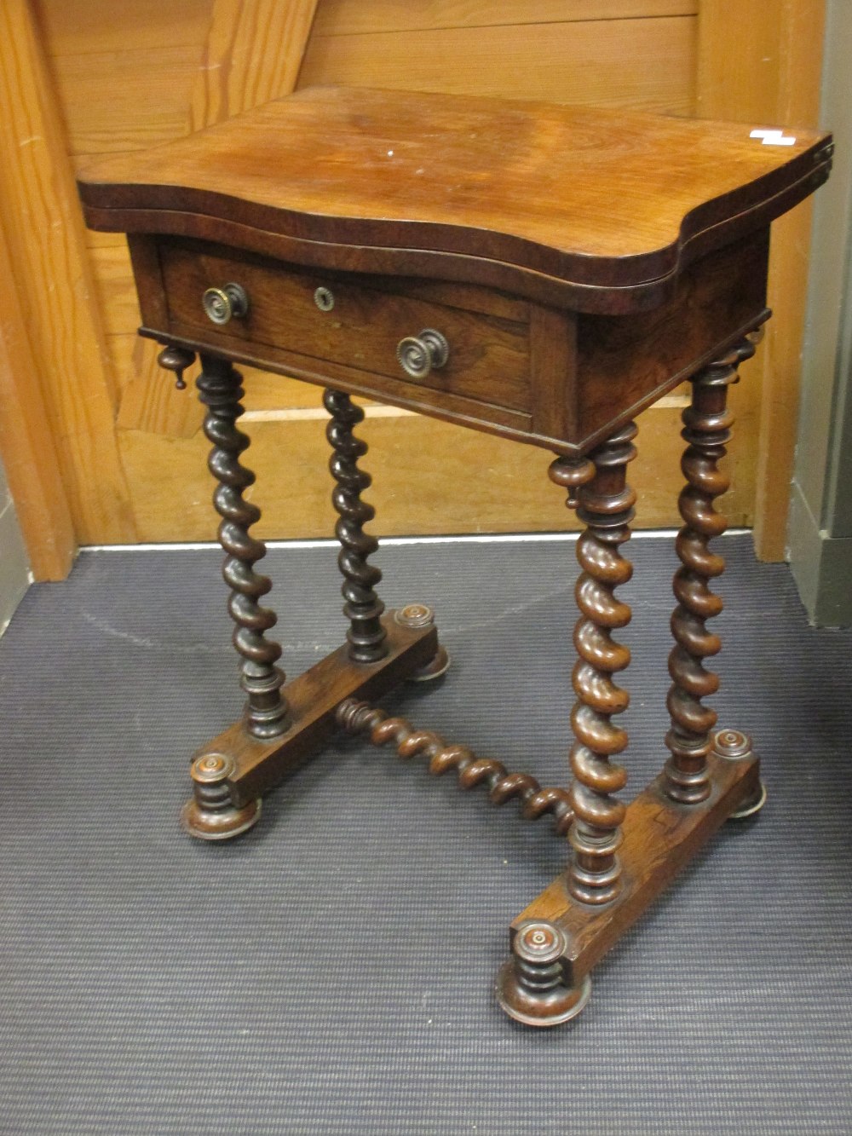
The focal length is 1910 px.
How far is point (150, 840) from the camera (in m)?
1.953
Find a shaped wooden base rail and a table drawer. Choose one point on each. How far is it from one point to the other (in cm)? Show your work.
Shaped wooden base rail: pixel (644, 875), depth: about 174.7 cm
Table drawer: pixel (357, 320), depth: about 156.7 cm
Offset in the image plane: about 54.8 cm
Depth offset = 174.7 - 156.7 = 18.0 cm
Straight-line distance = sqrt(offset in the image plane^2 + depth offset^2) = sqrt(54.8^2 + 18.0^2) = 57.7 cm
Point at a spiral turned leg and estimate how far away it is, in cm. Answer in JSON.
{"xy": [598, 661], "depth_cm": 159.1}
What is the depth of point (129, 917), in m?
1.856
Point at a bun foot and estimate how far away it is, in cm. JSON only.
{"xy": [538, 978], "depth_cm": 168.1}
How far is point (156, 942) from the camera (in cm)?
182.1
